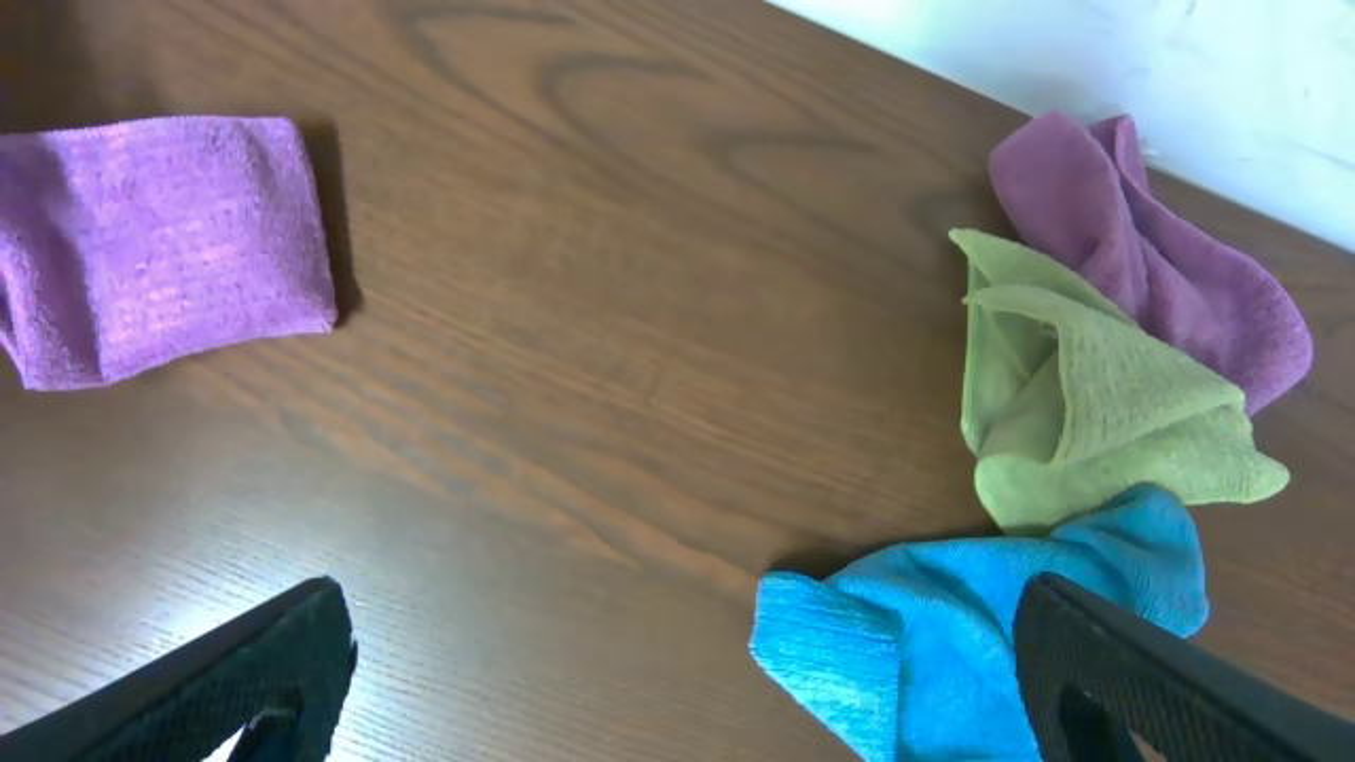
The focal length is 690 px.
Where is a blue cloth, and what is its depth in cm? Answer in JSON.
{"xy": [996, 633], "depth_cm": 35.7}
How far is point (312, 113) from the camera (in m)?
0.386
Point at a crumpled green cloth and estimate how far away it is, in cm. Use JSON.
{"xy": [1080, 403], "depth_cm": 32.0}
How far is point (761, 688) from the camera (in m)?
0.369
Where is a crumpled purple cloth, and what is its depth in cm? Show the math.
Pixel: (1154, 265)
Edges: (1026, 122), (1277, 398)
Size in the image = sqrt((1277 - 1026)^2 + (398 - 122)^2) = 373 px
True size ≈ 20.9 cm
Distance from the camera = focal length * true size / size in the image = 690 * 20.9 / 373 = 38.7 cm
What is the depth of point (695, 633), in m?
0.370
